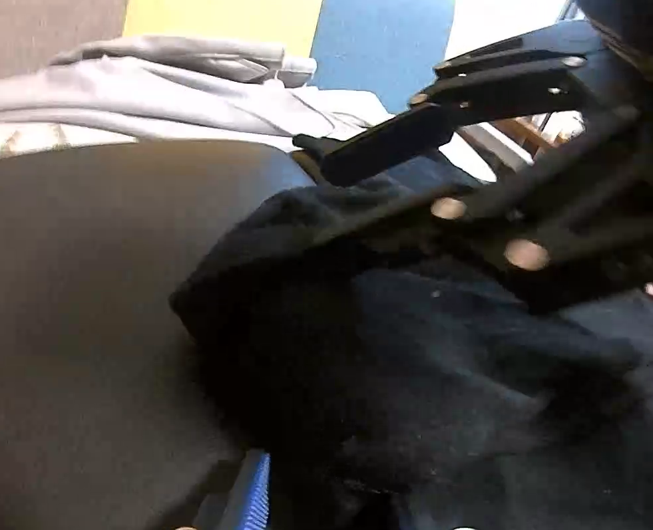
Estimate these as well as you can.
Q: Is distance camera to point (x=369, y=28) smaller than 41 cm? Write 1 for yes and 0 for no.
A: 0
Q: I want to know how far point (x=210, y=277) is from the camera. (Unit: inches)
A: 5.2 in
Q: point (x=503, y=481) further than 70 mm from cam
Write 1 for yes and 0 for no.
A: 1
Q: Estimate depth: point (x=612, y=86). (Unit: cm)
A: 8.6 cm
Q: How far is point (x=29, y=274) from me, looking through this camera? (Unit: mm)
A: 158 mm
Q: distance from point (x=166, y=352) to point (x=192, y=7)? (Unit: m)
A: 0.740 m
